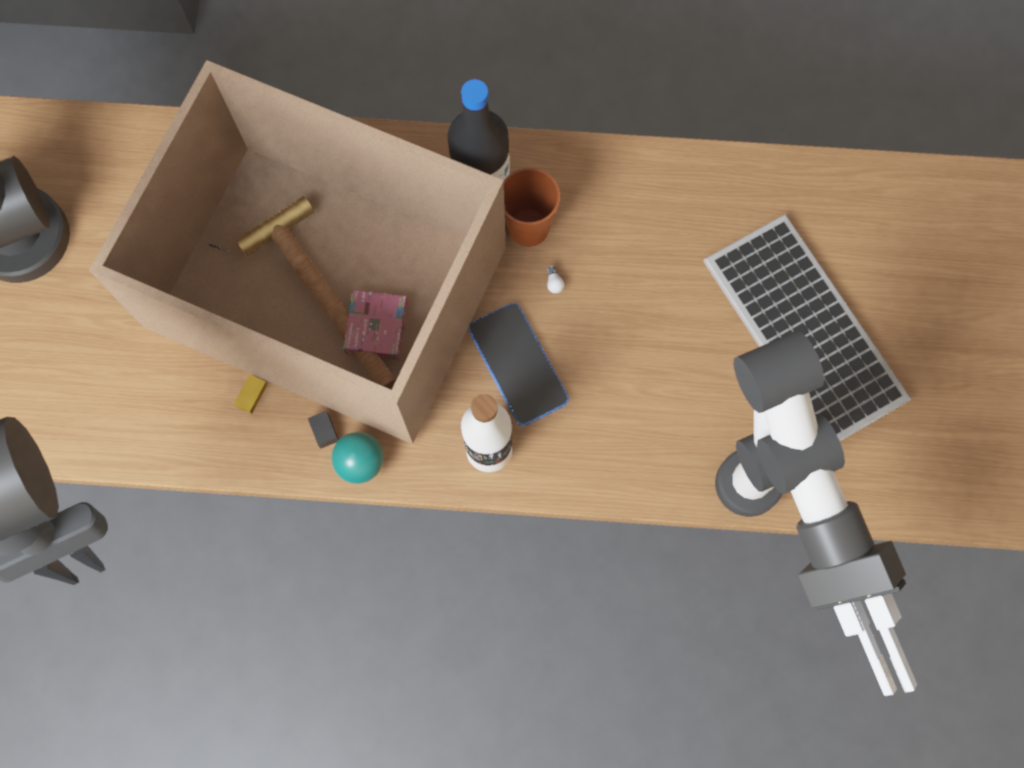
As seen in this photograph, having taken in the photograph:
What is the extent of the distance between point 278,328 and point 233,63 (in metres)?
1.16

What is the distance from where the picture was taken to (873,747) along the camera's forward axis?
7.423ft

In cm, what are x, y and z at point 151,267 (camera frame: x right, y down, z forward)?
(-46.2, -14.9, 160.5)

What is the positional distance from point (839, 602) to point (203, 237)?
3.155ft

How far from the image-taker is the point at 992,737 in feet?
7.43

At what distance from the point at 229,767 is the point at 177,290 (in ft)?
3.27

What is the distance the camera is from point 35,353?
167.7cm

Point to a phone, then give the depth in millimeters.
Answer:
(518, 364), 1659 millimeters

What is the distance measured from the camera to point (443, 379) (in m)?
1.66

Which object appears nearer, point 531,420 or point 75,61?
point 531,420

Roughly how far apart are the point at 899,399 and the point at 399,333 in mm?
660

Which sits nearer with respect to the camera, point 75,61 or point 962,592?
point 962,592

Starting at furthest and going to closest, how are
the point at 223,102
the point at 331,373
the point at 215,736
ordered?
the point at 215,736 → the point at 223,102 → the point at 331,373

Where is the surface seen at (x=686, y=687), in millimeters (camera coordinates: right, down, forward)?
(319, 555, 2293)

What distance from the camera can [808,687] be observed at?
7.516ft

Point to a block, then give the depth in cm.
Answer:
(250, 394), 164.5 cm

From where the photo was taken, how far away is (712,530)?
2367mm

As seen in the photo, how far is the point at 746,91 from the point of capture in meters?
2.60

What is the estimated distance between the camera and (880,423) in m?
1.64
